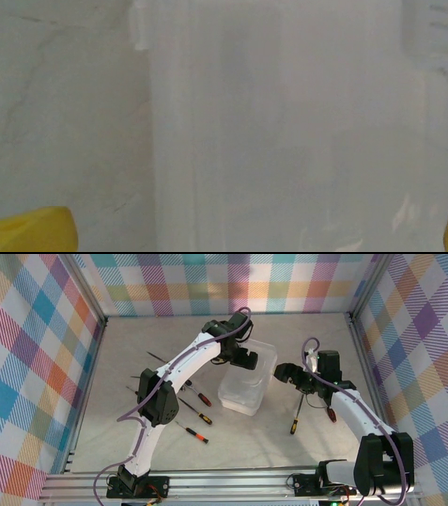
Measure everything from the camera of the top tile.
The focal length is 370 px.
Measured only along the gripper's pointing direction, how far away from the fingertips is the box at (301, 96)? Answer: Approx. 0.124 m
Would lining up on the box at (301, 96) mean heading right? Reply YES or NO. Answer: YES
